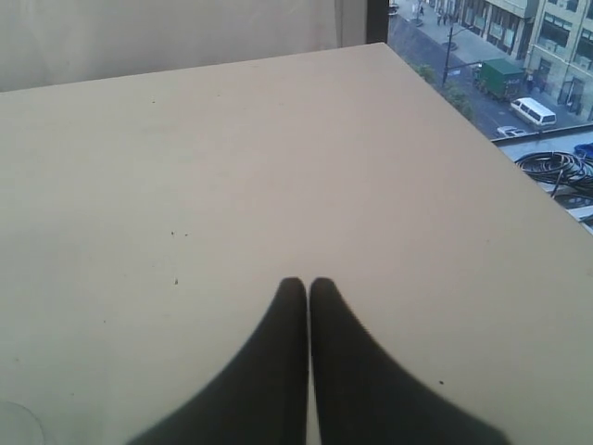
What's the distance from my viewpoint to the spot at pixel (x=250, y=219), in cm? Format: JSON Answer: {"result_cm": 42.2}
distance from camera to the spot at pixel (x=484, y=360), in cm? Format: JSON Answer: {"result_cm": 29.9}
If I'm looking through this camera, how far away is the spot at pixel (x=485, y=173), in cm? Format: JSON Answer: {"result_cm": 46.8}
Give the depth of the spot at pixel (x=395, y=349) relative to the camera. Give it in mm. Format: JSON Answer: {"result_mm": 307}
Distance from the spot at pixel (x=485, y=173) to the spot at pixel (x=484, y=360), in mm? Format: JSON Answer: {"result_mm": 226}
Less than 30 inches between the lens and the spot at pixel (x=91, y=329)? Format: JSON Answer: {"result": true}
